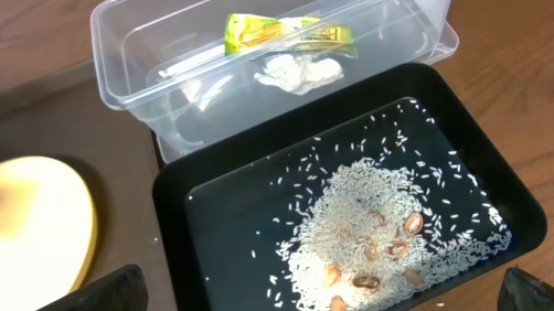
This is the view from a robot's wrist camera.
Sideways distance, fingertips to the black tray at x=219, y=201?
left by 9.2 cm

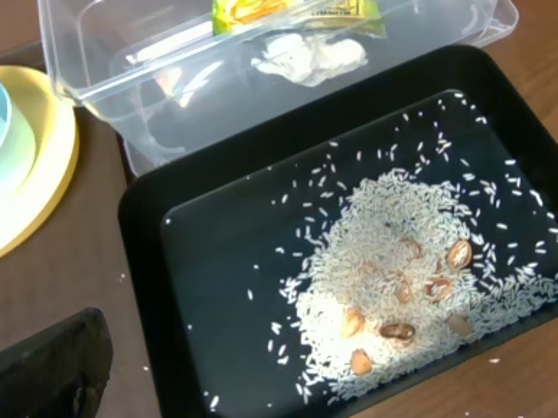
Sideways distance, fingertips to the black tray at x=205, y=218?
left by 9.2 cm

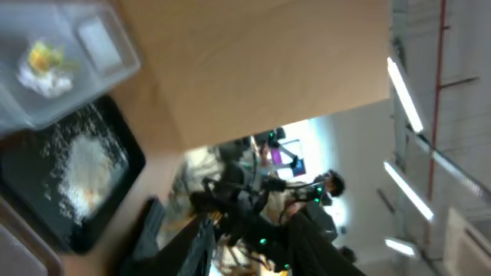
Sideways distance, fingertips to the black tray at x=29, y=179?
left by 31.0 cm

